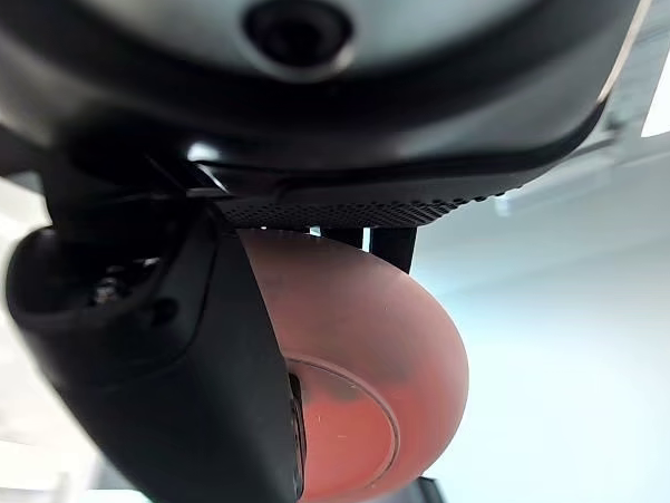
- camera to the surface at (x=405, y=461) distance pls
- Roughly 0.139m from the viewpoint.
- camera to the surface at (x=236, y=312) distance pls
- Roughly 0.060m from the viewpoint.
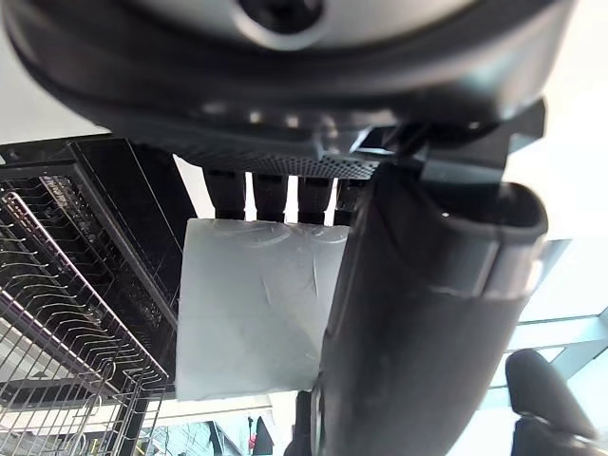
- camera to the surface at (x=442, y=376) distance pls
- Roughly 0.056m from the viewpoint.
- camera to the surface at (x=205, y=380) distance pls
- Roughly 0.103m from the viewpoint.
